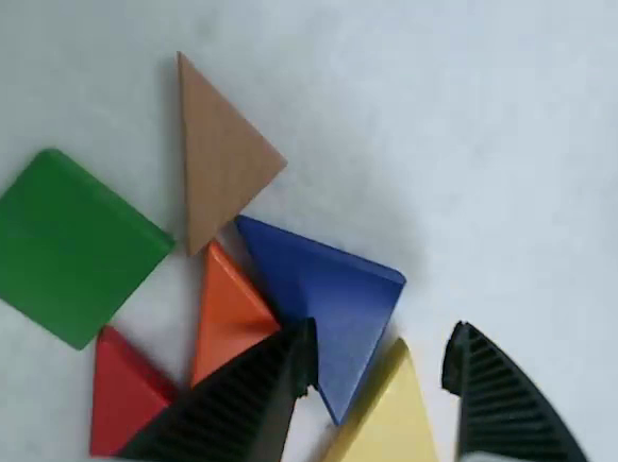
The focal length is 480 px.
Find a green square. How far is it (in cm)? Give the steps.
Pixel: (73, 250)
Edge pixels: (18, 309), (111, 191)
Span in the image = sqrt((111 - 18)^2 + (309 - 191)^2) = 150 px
Real span ≈ 3.6 cm
Depth = focal length * real span / span in the image = 480 * 3.6 / 150 = 11.5 cm
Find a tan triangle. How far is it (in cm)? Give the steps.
Pixel: (230, 159)
Edge pixels: (185, 153), (275, 148)
Span in the image = sqrt((275 - 185)^2 + (153 - 148)^2) = 90 px
Real span ≈ 2.1 cm
Depth = focal length * real span / span in the image = 480 * 2.1 / 90 = 11.2 cm
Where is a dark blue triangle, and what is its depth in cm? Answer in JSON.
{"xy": [315, 280], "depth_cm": 12.6}
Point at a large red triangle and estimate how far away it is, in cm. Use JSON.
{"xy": [131, 392], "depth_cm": 12.5}
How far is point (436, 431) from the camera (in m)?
0.156
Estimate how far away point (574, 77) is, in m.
0.131
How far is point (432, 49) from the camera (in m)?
0.122
